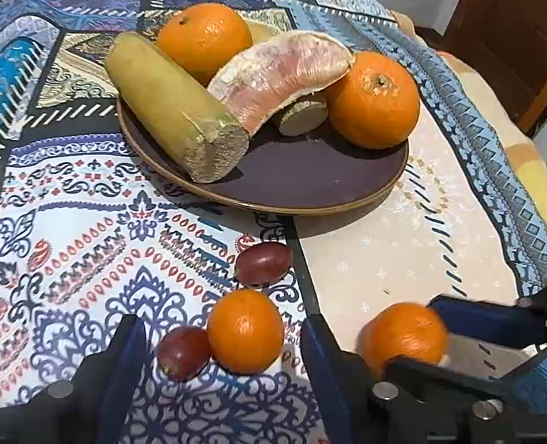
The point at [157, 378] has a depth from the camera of 13 cm.
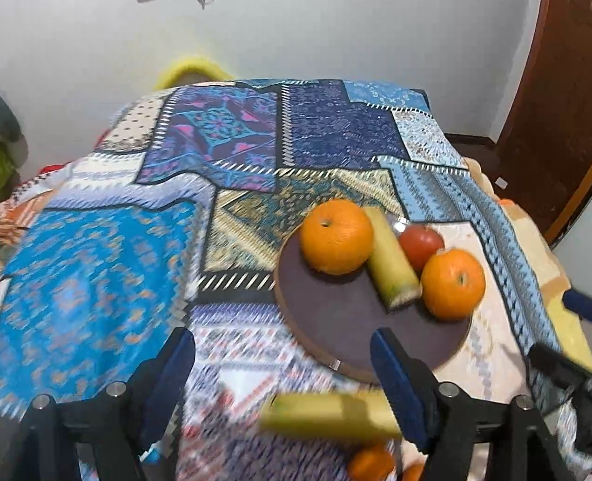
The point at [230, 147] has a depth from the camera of 39 cm.
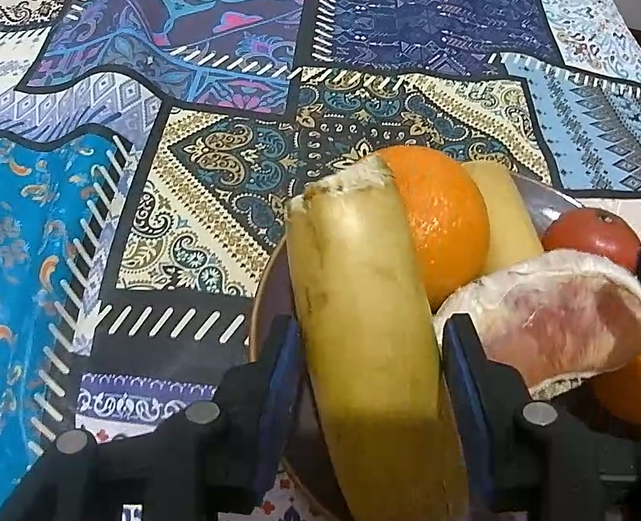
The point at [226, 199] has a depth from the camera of 21 cm.
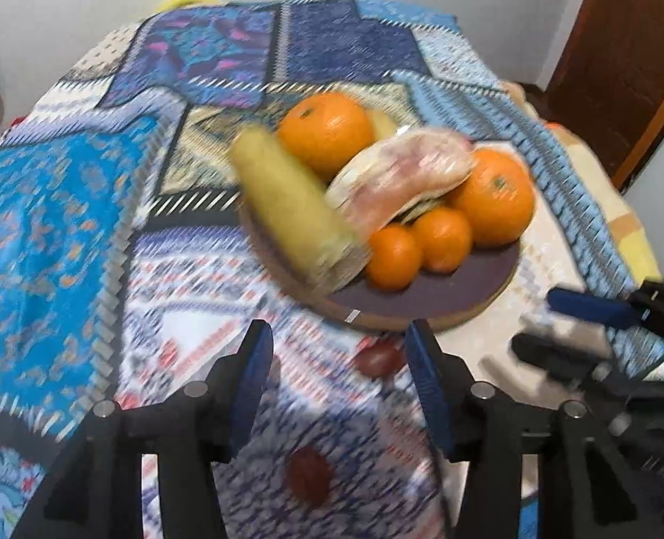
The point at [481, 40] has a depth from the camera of 126 cm.
